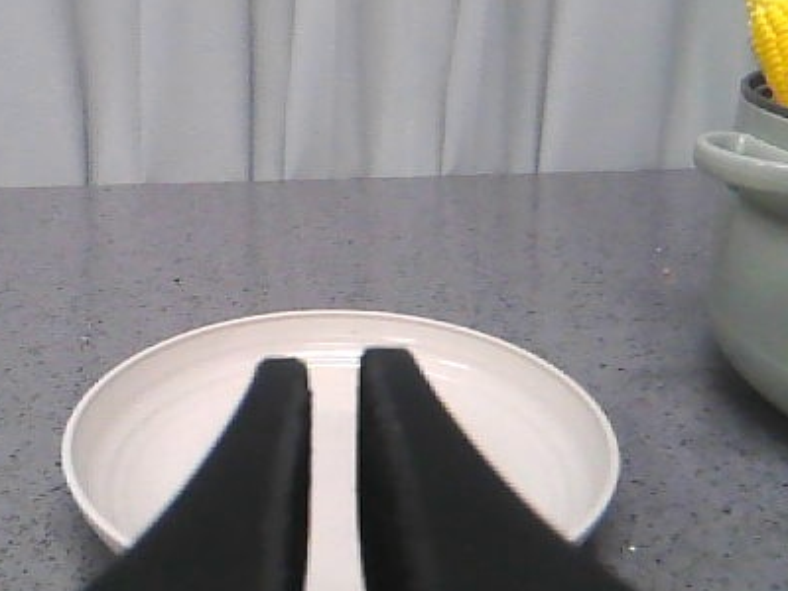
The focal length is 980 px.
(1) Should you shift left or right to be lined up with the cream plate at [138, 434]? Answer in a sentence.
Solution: To center on the cream plate at [138, 434], the arm must translate left.
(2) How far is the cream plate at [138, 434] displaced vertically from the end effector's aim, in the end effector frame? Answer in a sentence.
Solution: In the gripper's frame, the cream plate at [138, 434] sits relative to its pointing line, up or down, at 163 millimeters down.
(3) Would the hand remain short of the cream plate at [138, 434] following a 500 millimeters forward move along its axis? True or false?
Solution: False.
